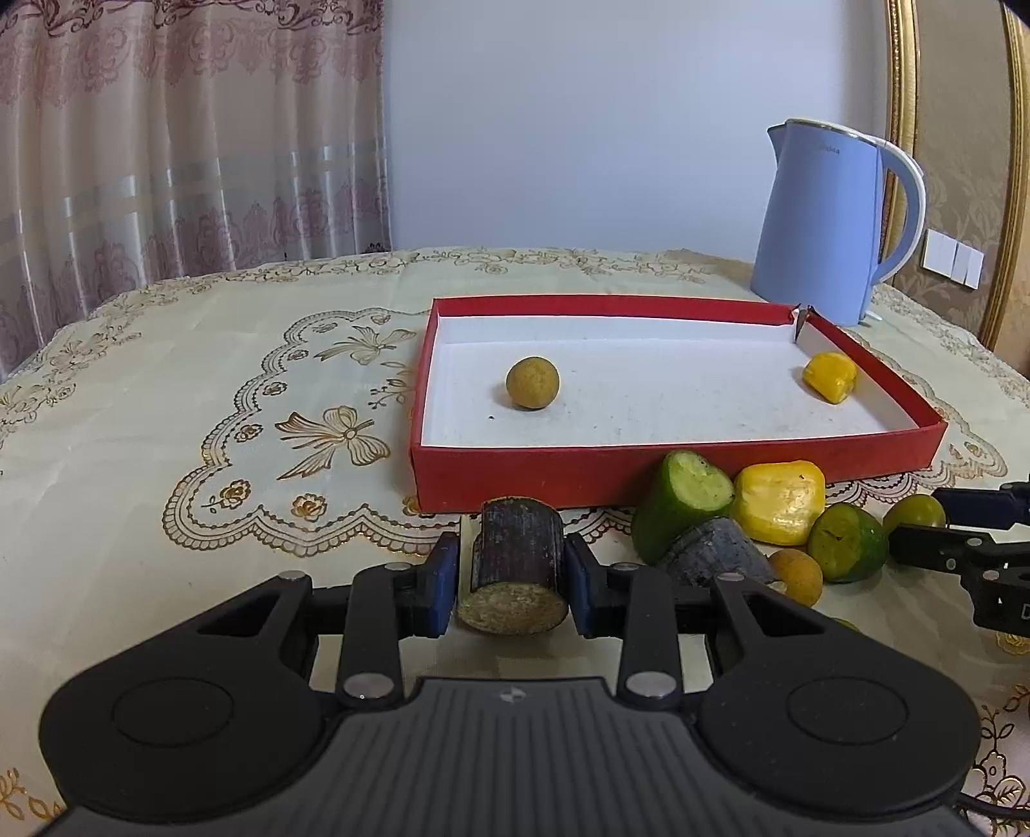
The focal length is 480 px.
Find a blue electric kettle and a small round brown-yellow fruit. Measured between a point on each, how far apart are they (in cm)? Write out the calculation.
Blue electric kettle: at (817, 257), depth ≈ 43.0 cm
Small round brown-yellow fruit: at (531, 382), depth ≈ 25.7 cm
Difference across the image ≈ 36.5 cm
Depth difference = 43.0 − 25.7 = 17.3 cm
Total distance = √(difference across the image² + depth difference²) = √(36.5² + 17.3²) = 40.4 cm
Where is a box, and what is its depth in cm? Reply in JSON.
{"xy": [660, 376], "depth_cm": 31.0}
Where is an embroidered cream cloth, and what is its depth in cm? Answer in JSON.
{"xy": [205, 437], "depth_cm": 24.4}
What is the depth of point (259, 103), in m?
0.73
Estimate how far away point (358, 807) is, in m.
0.04
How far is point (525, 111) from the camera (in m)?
1.01
